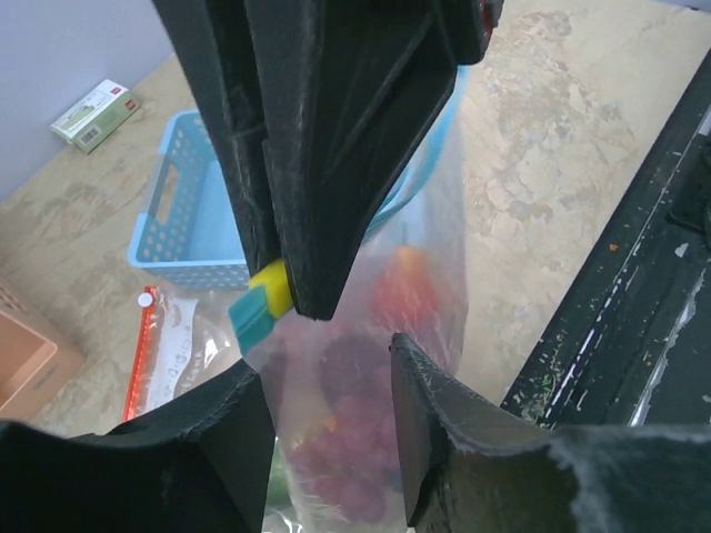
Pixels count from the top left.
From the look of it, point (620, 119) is 0.516 meters from the camera.
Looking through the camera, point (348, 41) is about 0.093 meters away.
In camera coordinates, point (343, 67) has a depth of 0.094 meters.
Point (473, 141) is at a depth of 0.534 meters.
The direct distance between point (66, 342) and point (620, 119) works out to 0.692 meters.
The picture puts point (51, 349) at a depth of 0.484 meters.
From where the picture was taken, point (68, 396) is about 0.462 meters away.
